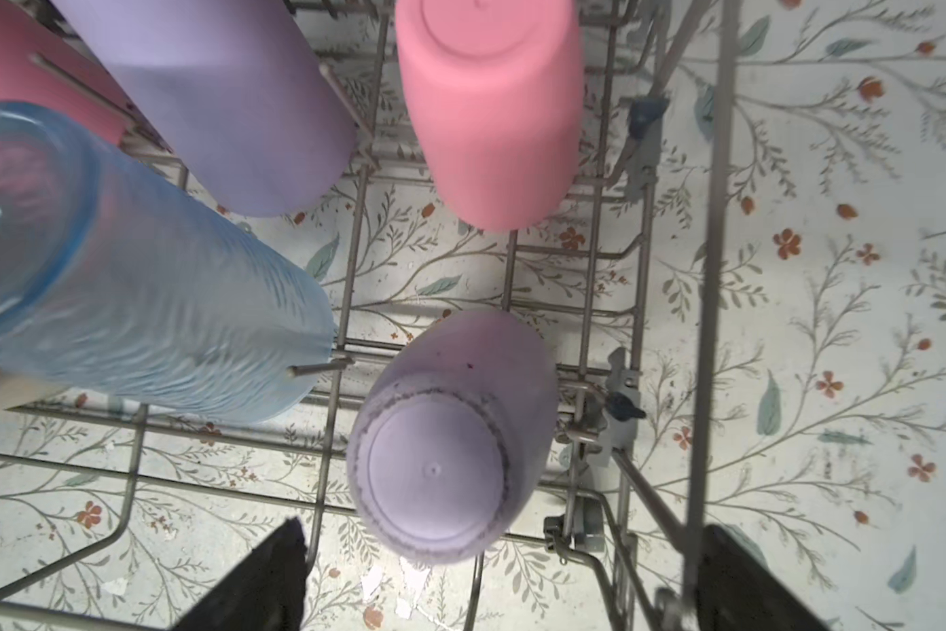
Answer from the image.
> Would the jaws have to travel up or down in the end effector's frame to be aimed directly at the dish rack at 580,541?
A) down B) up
A
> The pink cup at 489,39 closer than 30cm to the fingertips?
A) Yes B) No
A
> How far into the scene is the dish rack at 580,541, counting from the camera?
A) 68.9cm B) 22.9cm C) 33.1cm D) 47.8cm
B
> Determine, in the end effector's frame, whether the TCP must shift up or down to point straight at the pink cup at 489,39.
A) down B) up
B
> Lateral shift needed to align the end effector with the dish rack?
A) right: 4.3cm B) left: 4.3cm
A
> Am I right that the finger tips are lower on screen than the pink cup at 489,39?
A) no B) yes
B
